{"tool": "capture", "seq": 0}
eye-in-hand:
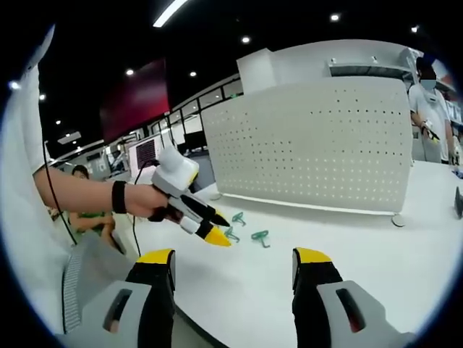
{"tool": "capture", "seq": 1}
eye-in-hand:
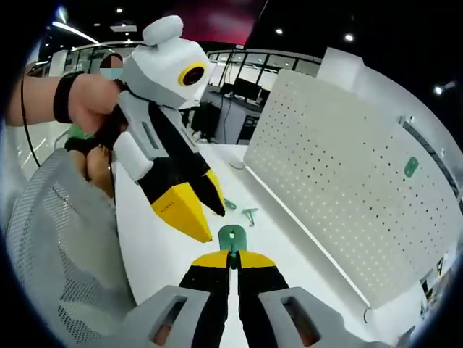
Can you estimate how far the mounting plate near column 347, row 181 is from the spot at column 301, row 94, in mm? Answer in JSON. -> {"answer_mm": 257}
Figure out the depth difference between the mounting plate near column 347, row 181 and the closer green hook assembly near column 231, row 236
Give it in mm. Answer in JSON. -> {"answer_mm": 149}
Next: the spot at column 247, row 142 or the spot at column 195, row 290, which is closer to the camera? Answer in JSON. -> {"answer": "spot at column 195, row 290"}
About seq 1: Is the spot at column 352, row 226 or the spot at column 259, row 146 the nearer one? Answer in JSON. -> {"answer": "spot at column 352, row 226"}
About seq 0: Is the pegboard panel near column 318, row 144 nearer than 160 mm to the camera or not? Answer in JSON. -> {"answer": false}
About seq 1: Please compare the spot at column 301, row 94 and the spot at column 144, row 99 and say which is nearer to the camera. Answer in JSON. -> {"answer": "spot at column 144, row 99"}
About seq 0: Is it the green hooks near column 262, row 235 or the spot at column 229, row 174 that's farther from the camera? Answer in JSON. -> {"answer": "spot at column 229, row 174"}
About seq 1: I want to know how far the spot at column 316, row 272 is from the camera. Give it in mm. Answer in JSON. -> {"answer_mm": 276}
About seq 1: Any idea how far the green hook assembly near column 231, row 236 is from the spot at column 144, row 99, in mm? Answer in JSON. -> {"answer_mm": 144}
